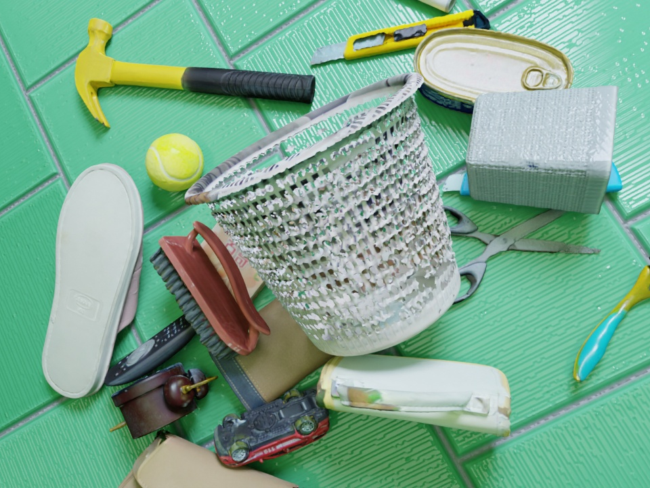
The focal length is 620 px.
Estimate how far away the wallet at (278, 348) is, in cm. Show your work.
Edge pixels: (228, 384), (301, 329)
Physical size across the line of sight ≈ 9.7 cm
Size in the image = √((301 - 228)² + (384 - 329)²) = 91 px
Distance = focal length · physical size / size in the image = 620 · 9.7 / 91 = 66.1 cm
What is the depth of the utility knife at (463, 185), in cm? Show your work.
Edge pixels: (446, 180), (620, 177)
Physical size across the line of sight ≈ 17.3 cm
Size in the image = √((620 - 446)² + (180 - 177)²) = 174 px
Distance = focal length · physical size / size in the image = 620 · 17.3 / 174 = 61.6 cm
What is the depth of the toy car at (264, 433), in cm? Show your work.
Edge pixels: (216, 452), (326, 409)
Physical size across the line of sight ≈ 12.0 cm
Size in the image = √((326 - 216)² + (452 - 409)²) = 118 px
Distance = focal length · physical size / size in the image = 620 · 12.0 / 118 = 63.1 cm
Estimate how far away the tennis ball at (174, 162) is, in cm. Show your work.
Edge pixels: (175, 133), (175, 192)
Physical size across the line of sight ≈ 6.6 cm
Size in the image = 192 - 133 = 59 px
Distance = focal length · physical size / size in the image = 620 · 6.6 / 59 = 69.4 cm
